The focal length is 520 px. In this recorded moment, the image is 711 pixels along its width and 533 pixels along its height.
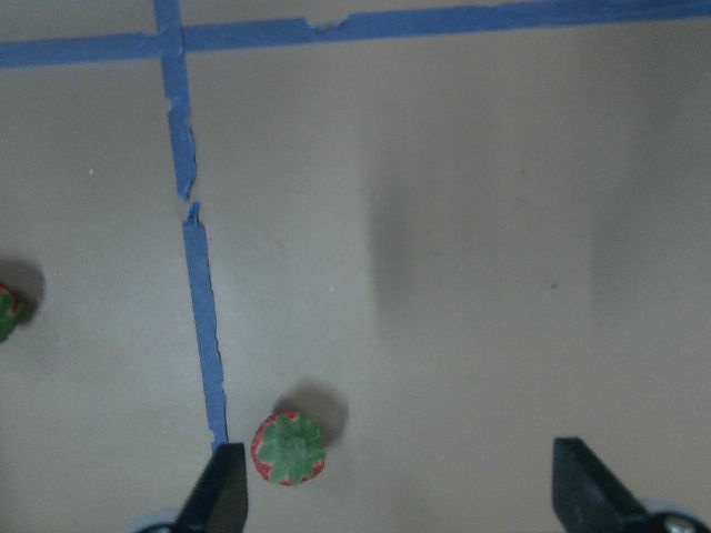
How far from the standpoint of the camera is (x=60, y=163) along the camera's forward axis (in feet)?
0.706

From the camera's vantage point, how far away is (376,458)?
9.54 inches

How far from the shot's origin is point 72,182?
0.712 ft

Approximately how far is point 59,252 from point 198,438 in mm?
105

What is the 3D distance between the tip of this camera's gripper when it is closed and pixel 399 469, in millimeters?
91

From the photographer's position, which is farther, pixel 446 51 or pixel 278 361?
pixel 278 361

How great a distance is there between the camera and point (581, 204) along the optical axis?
0.211 metres

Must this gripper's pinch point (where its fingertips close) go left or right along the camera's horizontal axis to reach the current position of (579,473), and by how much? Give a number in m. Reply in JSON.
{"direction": "right", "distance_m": 0.043}

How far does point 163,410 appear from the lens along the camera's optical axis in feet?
0.789

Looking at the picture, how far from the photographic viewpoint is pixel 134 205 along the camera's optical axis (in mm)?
218

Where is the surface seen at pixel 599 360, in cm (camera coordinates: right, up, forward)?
(10.6, -4.0, 22.6)

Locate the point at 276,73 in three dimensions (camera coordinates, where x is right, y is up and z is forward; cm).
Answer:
(-3.2, 7.7, 20.4)

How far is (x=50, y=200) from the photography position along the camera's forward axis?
0.719ft

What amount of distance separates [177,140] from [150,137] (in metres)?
0.011

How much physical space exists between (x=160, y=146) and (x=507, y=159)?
141 millimetres

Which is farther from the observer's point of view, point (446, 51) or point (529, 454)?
point (529, 454)

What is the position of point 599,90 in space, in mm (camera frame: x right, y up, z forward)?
(94, 69, 200)

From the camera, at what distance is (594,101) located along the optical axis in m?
0.201

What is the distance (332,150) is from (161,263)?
0.291 feet

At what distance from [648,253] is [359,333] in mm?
126

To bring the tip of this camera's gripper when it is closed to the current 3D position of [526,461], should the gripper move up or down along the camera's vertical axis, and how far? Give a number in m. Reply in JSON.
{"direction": "down", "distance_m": 0.032}

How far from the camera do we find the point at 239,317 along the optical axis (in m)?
0.228

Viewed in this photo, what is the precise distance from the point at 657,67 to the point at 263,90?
0.153 metres

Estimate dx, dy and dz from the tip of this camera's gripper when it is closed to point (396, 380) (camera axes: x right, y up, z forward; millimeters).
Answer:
(5, 7, 72)

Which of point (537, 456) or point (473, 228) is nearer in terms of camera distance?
point (473, 228)
